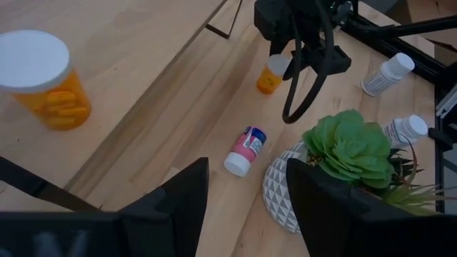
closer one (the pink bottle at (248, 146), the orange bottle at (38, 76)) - the orange bottle
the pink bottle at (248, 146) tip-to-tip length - 80 mm
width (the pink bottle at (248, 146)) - 37 mm
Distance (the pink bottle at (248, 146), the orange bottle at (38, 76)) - 261 mm
